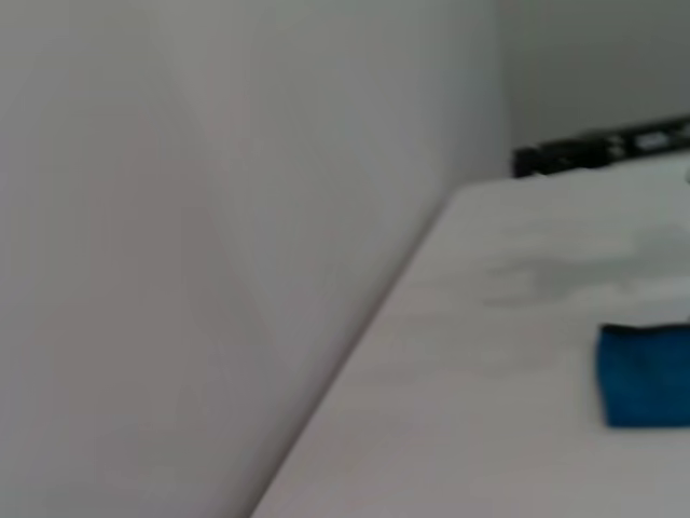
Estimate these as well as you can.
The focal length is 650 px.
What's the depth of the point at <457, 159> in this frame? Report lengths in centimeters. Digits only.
99.5
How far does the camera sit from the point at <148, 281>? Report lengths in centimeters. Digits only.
45.9
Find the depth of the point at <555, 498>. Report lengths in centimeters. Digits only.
43.7
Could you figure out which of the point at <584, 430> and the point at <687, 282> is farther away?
point at <687, 282>
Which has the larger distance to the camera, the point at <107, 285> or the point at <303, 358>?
point at <303, 358>
